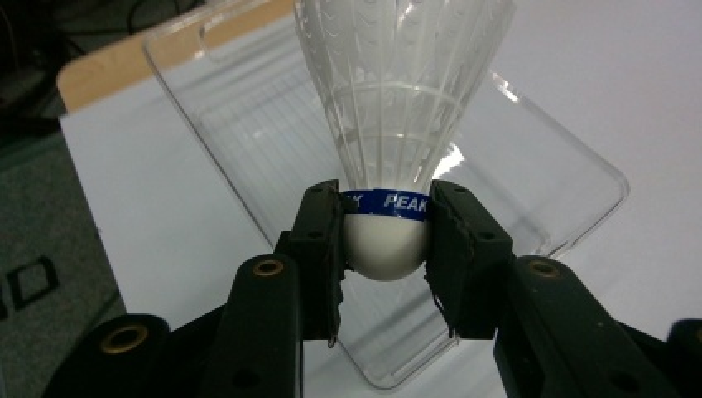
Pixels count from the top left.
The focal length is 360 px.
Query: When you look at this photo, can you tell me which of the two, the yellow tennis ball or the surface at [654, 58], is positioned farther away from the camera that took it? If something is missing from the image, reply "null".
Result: null
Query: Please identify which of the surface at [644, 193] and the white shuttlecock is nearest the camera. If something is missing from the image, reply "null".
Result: The white shuttlecock
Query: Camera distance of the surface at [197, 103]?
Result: About 30.8 cm
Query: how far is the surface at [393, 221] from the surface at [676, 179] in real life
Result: About 27.9 cm
